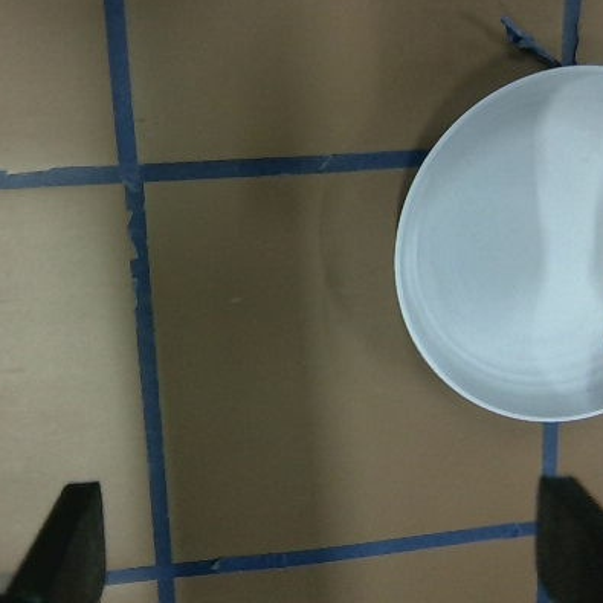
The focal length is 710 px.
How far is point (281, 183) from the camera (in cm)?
38.5
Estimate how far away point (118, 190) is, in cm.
37.5
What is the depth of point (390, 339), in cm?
41.1
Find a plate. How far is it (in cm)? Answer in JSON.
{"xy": [522, 209], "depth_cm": 40.2}
